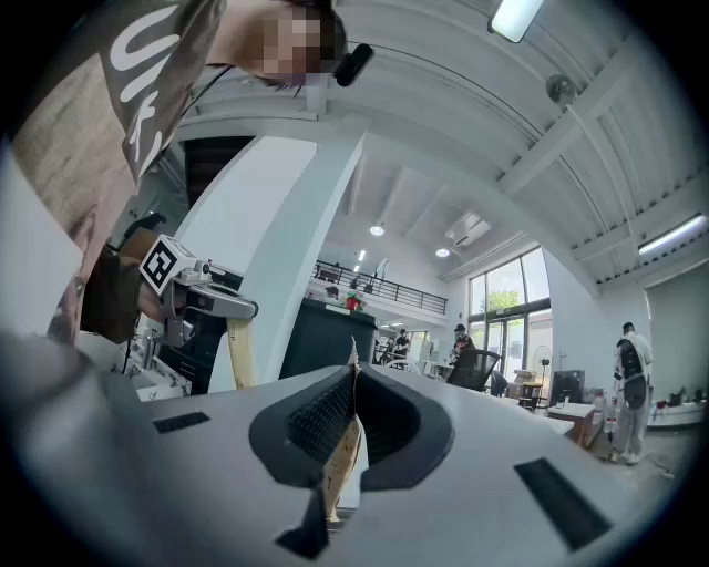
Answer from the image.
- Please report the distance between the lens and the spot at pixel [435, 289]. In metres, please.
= 7.94
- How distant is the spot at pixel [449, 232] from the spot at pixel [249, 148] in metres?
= 6.58
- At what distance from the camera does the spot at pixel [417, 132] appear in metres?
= 1.16
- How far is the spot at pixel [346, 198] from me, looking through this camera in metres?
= 6.95
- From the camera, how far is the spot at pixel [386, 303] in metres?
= 7.41
